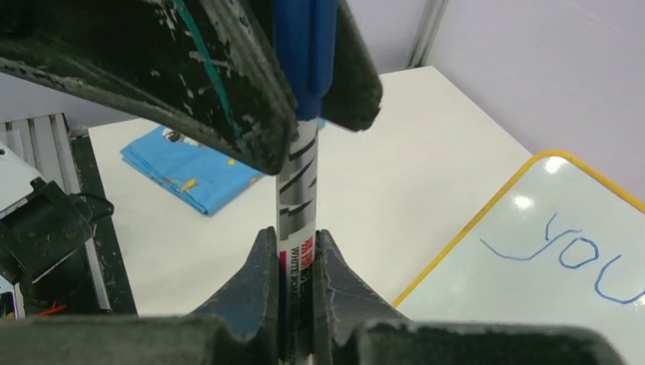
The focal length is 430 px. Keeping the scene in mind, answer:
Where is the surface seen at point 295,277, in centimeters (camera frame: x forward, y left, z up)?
(9.9, 0.6, -2.2)

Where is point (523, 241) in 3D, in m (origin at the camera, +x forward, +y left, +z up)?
(0.400, -0.183, -0.054)

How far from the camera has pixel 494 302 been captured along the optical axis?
406mm

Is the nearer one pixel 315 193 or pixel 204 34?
pixel 204 34

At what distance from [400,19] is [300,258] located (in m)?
0.882

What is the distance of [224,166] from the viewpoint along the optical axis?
2.068ft

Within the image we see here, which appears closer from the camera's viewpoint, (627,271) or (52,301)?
(627,271)

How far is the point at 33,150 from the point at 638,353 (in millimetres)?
736

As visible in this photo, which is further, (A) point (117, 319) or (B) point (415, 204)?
(B) point (415, 204)

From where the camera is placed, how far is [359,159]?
70.8cm

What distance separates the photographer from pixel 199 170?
24.39 inches

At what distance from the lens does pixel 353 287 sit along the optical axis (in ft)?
0.308

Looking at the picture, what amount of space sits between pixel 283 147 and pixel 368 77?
0.117 feet

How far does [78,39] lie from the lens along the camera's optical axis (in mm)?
91

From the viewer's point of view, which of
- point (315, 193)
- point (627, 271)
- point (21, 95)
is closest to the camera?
point (315, 193)

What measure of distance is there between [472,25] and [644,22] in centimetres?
29.5

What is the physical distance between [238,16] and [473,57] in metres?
0.880

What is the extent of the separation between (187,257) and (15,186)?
0.699 ft

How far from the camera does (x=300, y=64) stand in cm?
8.9

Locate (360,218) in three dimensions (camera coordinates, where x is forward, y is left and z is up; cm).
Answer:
(62.1, -5.4, -5.2)

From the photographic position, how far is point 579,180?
381 mm

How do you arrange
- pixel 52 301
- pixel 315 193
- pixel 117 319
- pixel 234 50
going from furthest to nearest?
1. pixel 52 301
2. pixel 315 193
3. pixel 234 50
4. pixel 117 319

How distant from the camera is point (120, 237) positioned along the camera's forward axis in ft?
1.754
